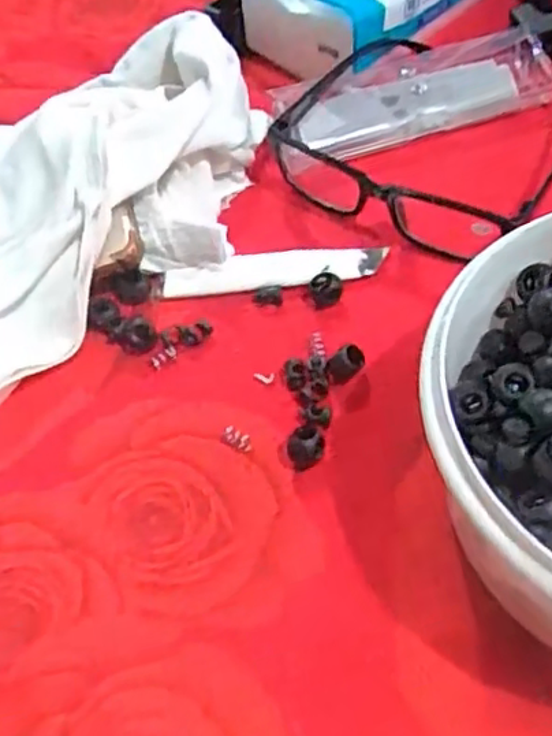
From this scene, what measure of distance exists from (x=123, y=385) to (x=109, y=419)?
18 mm

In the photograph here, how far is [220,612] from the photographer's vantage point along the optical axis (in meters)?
0.28

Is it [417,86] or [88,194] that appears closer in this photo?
[88,194]

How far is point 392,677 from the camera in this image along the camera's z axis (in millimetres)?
259

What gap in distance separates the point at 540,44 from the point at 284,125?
0.555 ft

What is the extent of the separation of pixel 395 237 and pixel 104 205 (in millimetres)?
141

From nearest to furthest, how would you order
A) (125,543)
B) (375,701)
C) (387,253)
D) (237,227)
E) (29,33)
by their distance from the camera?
(375,701), (125,543), (387,253), (237,227), (29,33)

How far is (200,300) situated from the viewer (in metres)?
0.36

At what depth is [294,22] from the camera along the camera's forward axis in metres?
0.44

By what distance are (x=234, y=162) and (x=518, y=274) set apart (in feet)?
0.60

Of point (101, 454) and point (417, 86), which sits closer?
point (101, 454)

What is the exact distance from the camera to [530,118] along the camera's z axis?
1.370 ft

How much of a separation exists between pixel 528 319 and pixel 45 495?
0.20m

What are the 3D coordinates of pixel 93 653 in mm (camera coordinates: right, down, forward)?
(-63, 99, 272)

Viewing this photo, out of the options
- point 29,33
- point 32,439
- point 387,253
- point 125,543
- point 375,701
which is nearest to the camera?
point 375,701

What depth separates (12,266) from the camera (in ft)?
1.14

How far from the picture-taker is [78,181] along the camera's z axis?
0.35 meters

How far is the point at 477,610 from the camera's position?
26.9 centimetres

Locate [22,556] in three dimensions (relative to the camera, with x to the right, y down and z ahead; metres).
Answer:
(-0.095, 0.070, 0.295)

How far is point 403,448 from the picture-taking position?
313 millimetres

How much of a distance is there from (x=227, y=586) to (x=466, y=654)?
87 mm

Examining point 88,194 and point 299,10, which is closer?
point 88,194

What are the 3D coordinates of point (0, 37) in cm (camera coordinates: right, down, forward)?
(-19.0, -22.8, 52.9)
